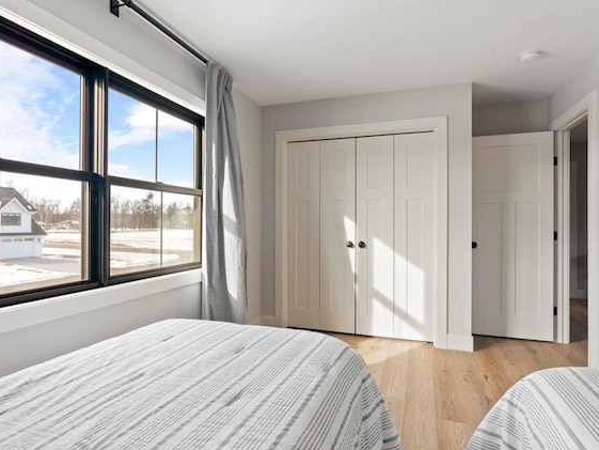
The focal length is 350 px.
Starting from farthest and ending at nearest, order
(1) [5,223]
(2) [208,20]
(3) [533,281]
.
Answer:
1. (3) [533,281]
2. (2) [208,20]
3. (1) [5,223]

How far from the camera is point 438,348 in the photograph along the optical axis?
10.6 ft

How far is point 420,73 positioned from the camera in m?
3.00

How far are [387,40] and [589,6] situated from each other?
1.18m

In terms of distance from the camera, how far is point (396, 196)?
137 inches

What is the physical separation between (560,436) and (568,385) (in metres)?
0.26

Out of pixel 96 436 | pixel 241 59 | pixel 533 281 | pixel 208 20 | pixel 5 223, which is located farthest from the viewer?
pixel 533 281

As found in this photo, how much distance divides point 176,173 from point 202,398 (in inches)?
82.3

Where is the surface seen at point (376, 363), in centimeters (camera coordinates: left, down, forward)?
(-64, 116, 291)

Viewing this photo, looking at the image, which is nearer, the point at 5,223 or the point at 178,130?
the point at 5,223

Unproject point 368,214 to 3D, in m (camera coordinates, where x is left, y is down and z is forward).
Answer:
(-0.72, -0.11, 3.57)

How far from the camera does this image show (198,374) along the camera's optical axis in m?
1.17

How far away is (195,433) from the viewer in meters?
0.85

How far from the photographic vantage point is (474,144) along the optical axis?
3582 millimetres

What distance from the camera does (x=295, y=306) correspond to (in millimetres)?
3866

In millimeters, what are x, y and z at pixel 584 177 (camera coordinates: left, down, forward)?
(-4170, -688, 5047)

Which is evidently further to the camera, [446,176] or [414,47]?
[446,176]

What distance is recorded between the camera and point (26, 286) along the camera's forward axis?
1.72 meters

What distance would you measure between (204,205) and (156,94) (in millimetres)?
889

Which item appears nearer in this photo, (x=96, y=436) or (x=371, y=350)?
(x=96, y=436)

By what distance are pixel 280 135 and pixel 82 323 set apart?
2615mm

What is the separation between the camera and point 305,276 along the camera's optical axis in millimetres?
3826

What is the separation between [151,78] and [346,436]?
2324mm
